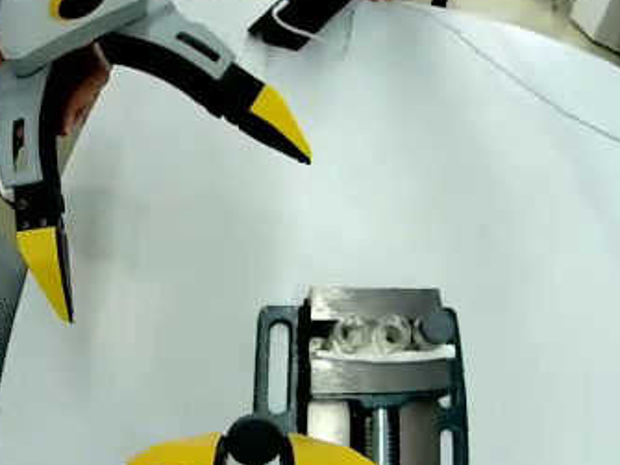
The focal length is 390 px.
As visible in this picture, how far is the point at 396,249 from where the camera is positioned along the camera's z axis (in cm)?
29.1

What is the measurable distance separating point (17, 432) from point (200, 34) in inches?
10.96

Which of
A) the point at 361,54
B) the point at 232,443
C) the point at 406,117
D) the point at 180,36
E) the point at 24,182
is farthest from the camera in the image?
the point at 361,54

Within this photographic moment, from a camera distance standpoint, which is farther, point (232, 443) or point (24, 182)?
point (24, 182)

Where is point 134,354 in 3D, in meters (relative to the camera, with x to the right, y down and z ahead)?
(-0.112, 0.080, 0.226)

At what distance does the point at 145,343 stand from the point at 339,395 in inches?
5.13

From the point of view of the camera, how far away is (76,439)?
190 millimetres

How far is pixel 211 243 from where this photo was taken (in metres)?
0.277

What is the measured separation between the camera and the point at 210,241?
0.278m

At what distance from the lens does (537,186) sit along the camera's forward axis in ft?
1.148

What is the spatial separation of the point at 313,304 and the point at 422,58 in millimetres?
376

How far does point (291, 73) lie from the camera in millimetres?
399

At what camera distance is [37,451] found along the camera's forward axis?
17.9cm

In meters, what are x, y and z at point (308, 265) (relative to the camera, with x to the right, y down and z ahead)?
(-0.001, 0.023, 0.276)

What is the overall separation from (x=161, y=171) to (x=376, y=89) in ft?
0.777

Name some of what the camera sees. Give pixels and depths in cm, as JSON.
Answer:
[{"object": "small dark stopper", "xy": [256, 439], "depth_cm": 11.6}, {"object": "dark vise", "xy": [274, 356], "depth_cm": 23.7}]

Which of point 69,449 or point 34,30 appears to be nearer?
point 34,30

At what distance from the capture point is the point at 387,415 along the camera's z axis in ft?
0.636
